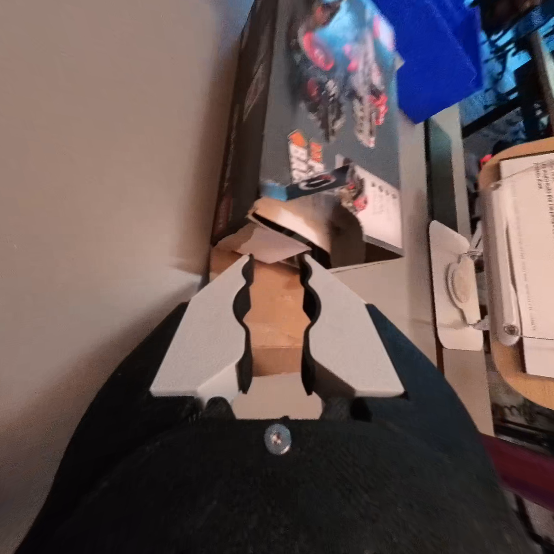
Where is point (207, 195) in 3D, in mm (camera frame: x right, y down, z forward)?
(-63, -74, 211)

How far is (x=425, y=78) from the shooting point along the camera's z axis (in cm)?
37.6

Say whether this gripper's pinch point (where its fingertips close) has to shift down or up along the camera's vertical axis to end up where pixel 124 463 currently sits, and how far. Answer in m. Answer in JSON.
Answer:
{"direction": "down", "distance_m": 0.051}

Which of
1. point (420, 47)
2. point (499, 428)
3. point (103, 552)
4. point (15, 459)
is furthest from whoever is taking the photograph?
point (499, 428)

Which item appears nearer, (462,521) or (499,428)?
(462,521)

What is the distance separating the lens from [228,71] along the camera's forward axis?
243 mm

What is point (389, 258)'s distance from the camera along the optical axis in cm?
19.4

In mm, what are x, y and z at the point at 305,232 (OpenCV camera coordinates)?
(18, -28, 148)

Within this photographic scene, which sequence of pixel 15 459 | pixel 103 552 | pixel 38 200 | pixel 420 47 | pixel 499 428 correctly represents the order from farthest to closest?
pixel 499 428 → pixel 420 47 → pixel 38 200 → pixel 15 459 → pixel 103 552

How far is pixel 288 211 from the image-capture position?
0.468 feet

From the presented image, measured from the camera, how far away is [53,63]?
16.5 centimetres

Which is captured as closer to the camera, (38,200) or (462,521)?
(462,521)

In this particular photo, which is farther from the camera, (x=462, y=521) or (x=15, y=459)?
(x=15, y=459)

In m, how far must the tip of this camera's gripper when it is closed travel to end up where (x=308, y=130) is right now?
0.088

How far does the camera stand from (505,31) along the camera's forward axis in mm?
2459

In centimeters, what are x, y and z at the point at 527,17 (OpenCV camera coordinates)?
(333.9, -345.8, 310.1)

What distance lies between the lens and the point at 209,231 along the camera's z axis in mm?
206

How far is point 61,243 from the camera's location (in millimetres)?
153

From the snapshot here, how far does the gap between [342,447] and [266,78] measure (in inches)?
7.86

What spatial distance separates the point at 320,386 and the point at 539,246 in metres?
0.373

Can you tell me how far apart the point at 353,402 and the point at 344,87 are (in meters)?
0.227

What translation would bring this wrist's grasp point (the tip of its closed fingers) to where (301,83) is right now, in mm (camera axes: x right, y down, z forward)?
(17, -121, 10)

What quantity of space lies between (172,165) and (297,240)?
0.132 metres

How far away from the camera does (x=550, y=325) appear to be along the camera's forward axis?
0.256 metres

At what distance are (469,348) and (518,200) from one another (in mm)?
253

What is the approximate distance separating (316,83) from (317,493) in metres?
0.224

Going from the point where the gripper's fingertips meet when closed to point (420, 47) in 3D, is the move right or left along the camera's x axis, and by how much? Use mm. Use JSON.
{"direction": "right", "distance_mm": 210}
